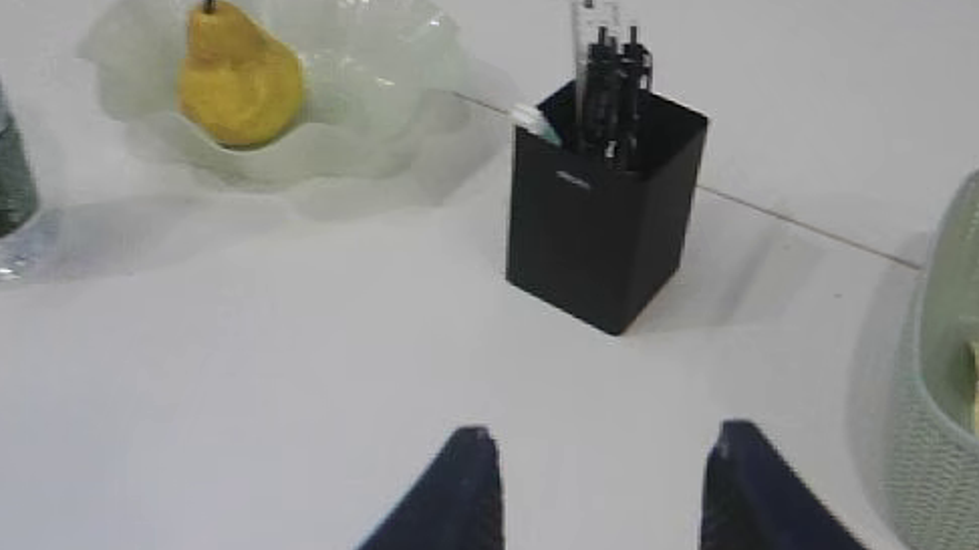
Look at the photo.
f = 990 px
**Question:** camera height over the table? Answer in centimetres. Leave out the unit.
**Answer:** 36.5

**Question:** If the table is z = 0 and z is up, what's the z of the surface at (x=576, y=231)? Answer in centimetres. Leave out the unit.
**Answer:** 5.8

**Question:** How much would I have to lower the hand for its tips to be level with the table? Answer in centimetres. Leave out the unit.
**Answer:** 26.8

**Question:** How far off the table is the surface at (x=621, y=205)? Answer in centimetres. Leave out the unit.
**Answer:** 8.5

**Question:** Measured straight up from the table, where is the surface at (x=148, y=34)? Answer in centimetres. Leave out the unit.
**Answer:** 4.3

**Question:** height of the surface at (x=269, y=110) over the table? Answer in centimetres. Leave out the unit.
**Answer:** 3.3

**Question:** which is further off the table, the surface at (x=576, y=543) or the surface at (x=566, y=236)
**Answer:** surface at (x=566, y=236)

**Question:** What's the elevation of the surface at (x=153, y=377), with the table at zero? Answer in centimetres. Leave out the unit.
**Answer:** 0.0

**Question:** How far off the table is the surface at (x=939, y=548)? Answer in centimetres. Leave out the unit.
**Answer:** 1.8

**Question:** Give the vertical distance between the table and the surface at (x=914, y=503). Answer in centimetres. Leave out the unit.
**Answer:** 3.6

